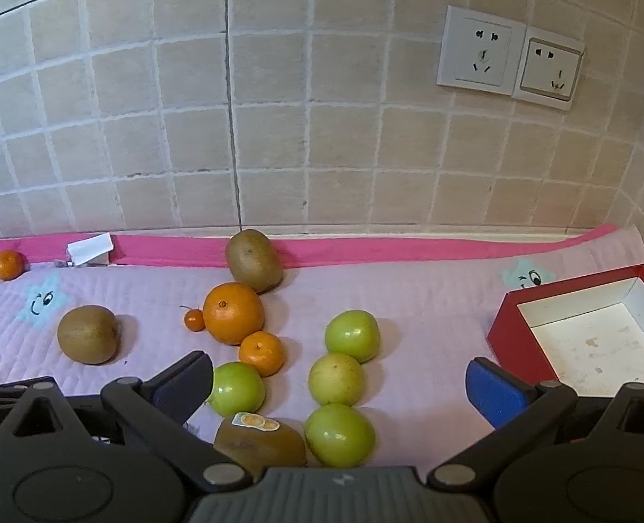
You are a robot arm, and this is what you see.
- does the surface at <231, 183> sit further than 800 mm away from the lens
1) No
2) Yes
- 1
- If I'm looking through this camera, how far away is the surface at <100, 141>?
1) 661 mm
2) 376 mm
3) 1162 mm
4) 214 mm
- 2
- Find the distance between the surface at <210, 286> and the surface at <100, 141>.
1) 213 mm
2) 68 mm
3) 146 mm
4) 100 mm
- 1
